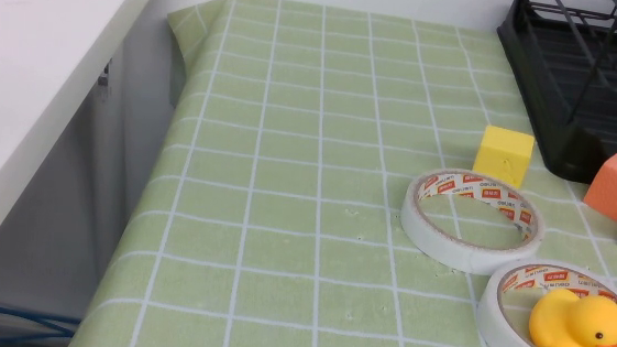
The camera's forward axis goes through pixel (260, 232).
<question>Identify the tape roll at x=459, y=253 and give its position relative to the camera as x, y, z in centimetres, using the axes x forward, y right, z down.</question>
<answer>(42.2, 12.6, 1.3)</answer>
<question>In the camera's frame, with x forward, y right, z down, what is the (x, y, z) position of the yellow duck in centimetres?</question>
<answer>(36.8, 16.9, 5.1)</answer>
